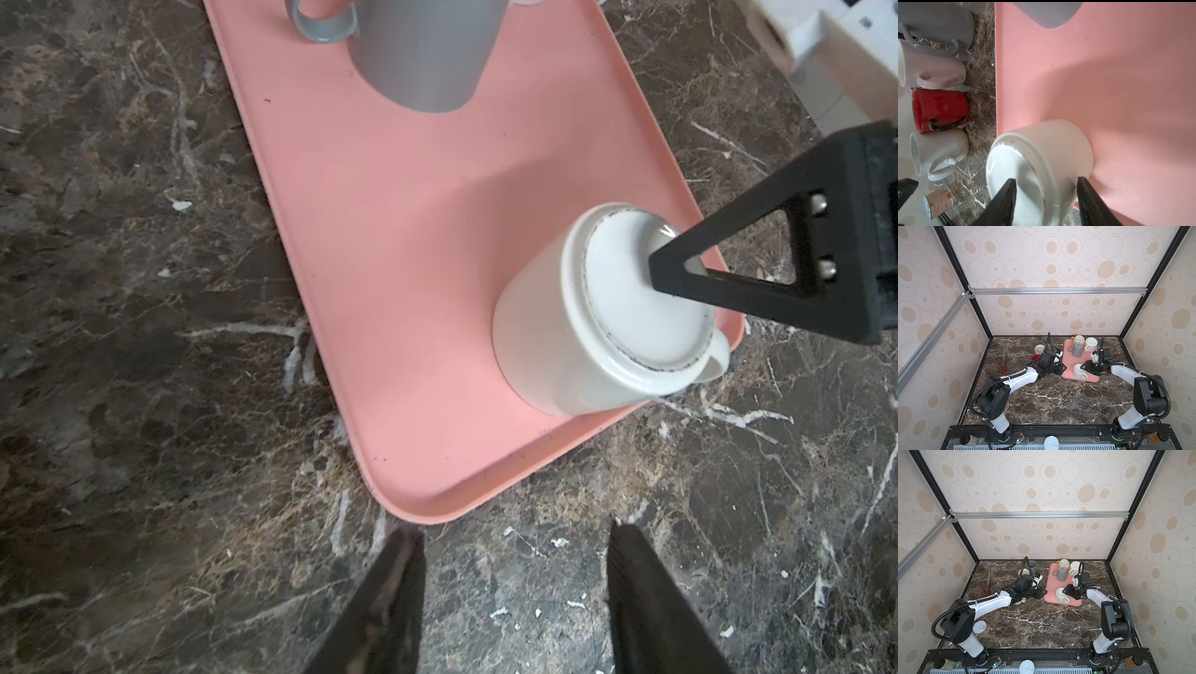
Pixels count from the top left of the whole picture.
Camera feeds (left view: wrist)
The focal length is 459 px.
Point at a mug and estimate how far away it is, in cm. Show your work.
Pixel: (605, 320)
Opposite edges: (566, 233), (633, 404)
Span in the image = sqrt((633 - 566)^2 + (404 - 233)^2) = 184 px
True span: about 7.4 cm
Distance = focal length * true span / span in the image = 459 * 7.4 / 184 = 18.5 cm
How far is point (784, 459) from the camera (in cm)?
31.2
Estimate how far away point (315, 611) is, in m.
0.18
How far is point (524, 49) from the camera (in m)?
0.33
